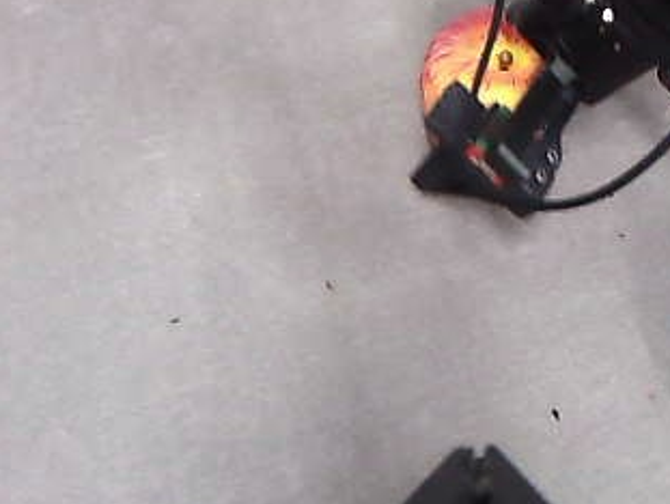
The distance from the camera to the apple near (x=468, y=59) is 17.3 in.
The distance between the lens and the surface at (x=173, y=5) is 22.8 in.
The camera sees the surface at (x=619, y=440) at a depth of 15.8 in.
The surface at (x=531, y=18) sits 16.9 in from the camera.
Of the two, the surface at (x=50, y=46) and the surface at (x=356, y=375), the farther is the surface at (x=50, y=46).
